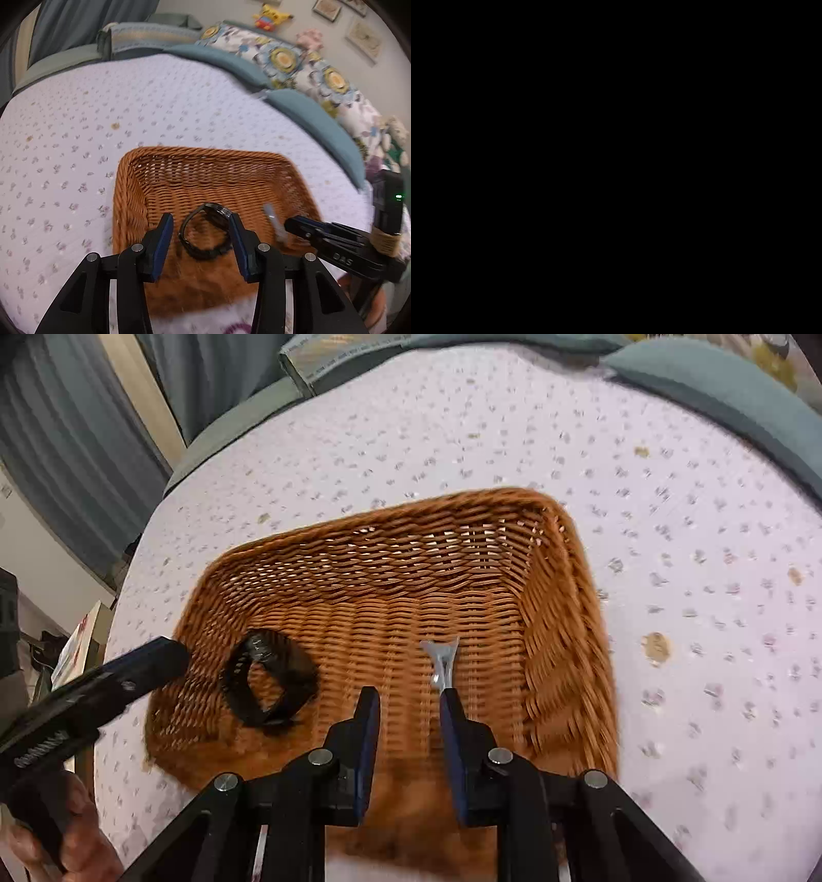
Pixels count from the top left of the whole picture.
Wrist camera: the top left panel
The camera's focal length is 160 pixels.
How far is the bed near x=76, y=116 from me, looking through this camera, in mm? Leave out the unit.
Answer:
265
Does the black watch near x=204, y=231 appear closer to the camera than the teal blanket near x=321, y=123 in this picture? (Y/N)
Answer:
Y
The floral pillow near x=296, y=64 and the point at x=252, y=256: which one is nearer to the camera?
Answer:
point at x=252, y=256
